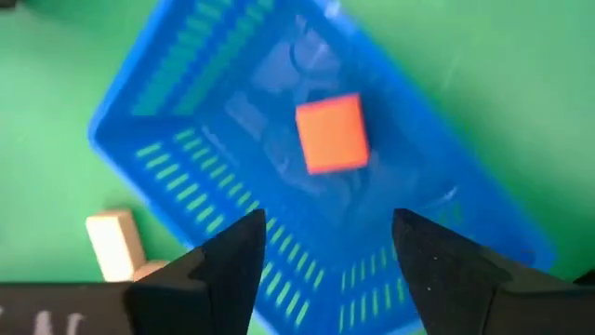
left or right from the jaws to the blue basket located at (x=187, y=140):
Left.
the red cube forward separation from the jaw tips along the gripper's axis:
4.3 cm.
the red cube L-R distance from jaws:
Right 0.5 cm.
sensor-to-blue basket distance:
17.4 cm.
